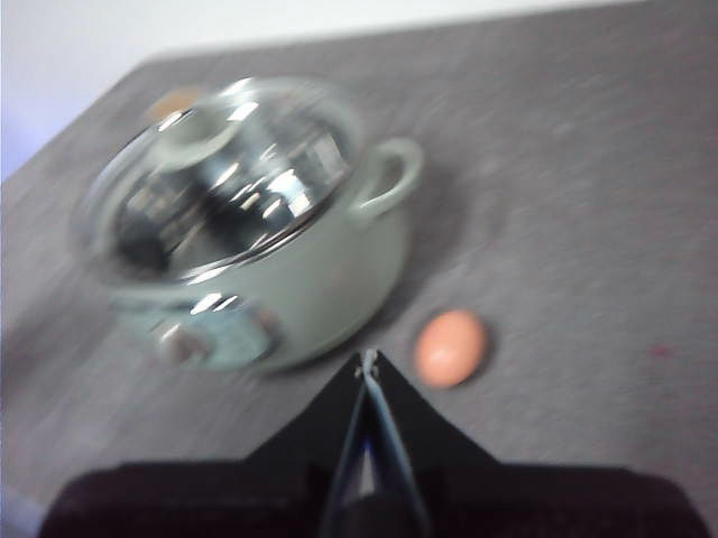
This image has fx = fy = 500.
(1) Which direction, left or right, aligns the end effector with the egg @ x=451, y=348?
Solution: I'm going with right.
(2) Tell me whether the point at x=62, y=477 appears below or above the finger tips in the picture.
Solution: In the picture, the point at x=62, y=477 is below the finger tips.
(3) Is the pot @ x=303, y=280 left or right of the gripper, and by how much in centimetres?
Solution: Close to 4 centimetres left.
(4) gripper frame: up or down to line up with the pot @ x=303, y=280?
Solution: To aim directly at the pot @ x=303, y=280, the end effector must shift, in its own frame, down.
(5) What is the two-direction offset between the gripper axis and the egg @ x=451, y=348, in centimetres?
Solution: Move the gripper 6 centimetres right and 11 centimetres down.
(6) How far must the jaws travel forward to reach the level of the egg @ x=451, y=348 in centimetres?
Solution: Approx. 19 centimetres.
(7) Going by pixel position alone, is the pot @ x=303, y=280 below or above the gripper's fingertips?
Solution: The pot @ x=303, y=280 appears above the gripper's fingertips in the image.
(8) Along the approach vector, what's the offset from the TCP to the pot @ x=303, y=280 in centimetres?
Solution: Estimated 19 centimetres.
